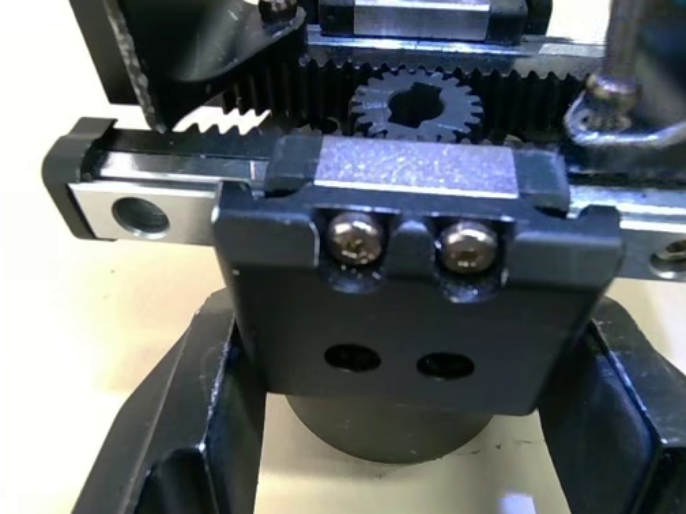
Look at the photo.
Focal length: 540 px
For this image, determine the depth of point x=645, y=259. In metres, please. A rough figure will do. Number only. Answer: 0.06
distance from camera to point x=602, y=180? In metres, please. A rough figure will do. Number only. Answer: 0.06
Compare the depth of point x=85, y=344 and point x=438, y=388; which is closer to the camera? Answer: point x=438, y=388
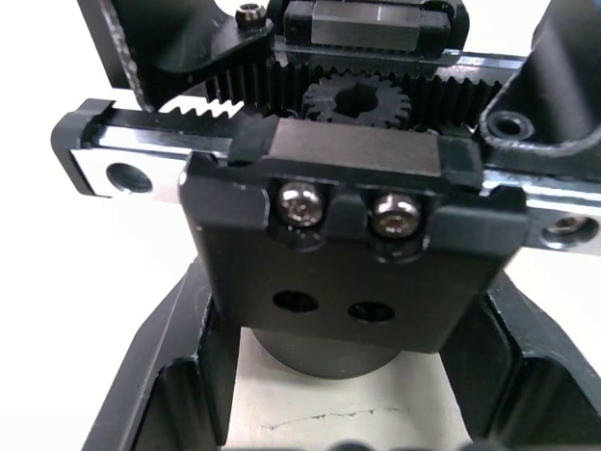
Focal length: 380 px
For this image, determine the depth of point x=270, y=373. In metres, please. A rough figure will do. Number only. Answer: 0.09
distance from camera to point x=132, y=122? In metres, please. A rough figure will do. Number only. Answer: 0.06
